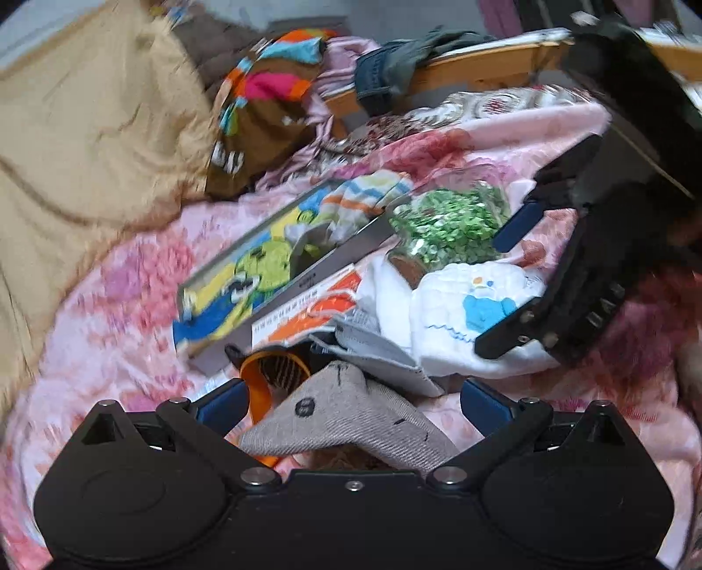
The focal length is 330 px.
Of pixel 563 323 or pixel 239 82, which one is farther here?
pixel 239 82

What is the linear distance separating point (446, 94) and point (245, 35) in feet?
2.794

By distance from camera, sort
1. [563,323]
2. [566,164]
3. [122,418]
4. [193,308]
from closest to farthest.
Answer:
[122,418]
[563,323]
[566,164]
[193,308]

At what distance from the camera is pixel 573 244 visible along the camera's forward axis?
131 mm

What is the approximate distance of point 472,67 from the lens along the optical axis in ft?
1.559

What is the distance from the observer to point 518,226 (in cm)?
22.5

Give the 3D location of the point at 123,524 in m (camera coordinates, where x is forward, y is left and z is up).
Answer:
(0.036, 0.040, -0.039)

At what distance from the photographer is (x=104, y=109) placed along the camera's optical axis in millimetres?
741

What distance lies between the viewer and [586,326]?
0.396 feet

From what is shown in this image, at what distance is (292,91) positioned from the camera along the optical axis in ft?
2.098

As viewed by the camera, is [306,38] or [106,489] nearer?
[106,489]

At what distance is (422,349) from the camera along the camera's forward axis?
0.192m

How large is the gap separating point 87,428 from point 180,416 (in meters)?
0.030

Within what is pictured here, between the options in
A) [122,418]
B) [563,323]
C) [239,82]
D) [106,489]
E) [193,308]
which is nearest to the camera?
[106,489]

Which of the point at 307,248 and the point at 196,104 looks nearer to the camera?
the point at 307,248

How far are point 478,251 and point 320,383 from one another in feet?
0.738

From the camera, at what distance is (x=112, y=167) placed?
0.774 meters

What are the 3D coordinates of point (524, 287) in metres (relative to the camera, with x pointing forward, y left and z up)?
(0.220, -0.126, 0.011)

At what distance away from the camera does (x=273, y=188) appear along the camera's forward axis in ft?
2.344

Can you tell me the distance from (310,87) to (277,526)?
2.751 ft

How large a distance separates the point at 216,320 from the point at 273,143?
454 mm

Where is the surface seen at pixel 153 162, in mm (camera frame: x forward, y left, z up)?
(821, 633, 439)

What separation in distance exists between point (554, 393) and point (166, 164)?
1064 mm
